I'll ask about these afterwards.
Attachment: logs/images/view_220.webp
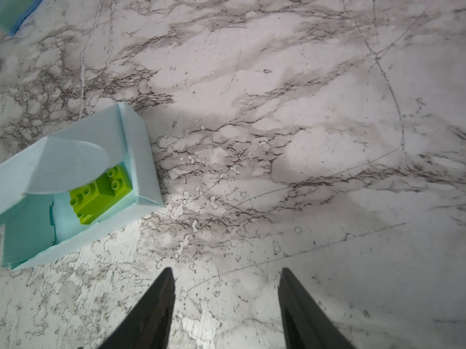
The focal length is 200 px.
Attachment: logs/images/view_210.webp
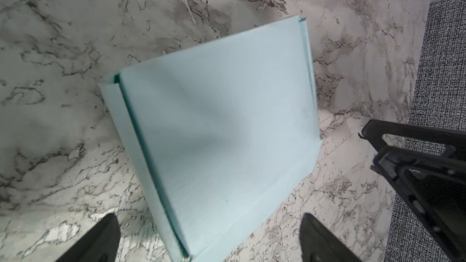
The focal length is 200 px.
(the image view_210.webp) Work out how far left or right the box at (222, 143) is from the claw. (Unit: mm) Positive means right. 10
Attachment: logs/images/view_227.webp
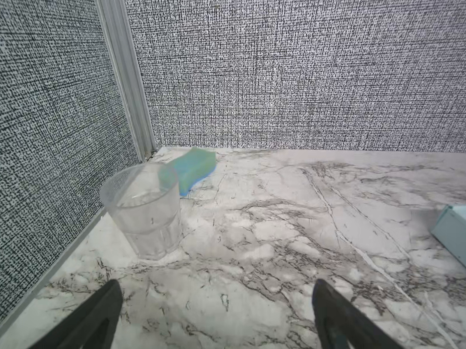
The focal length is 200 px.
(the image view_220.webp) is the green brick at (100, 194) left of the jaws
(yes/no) yes
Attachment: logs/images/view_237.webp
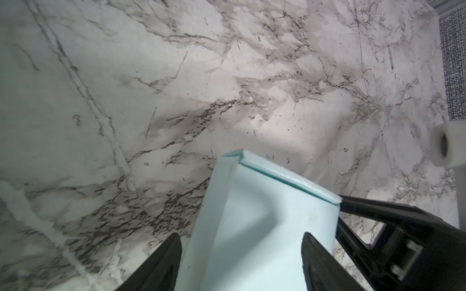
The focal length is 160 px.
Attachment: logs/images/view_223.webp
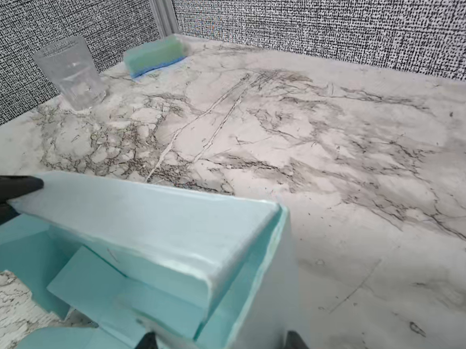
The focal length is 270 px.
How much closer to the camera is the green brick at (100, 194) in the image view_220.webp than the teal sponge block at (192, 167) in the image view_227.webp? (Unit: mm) 162
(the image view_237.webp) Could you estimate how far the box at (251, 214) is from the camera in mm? 100
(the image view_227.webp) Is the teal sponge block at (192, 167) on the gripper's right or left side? left
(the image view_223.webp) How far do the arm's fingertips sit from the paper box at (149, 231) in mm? 46
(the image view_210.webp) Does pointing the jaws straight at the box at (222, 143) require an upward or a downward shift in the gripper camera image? up
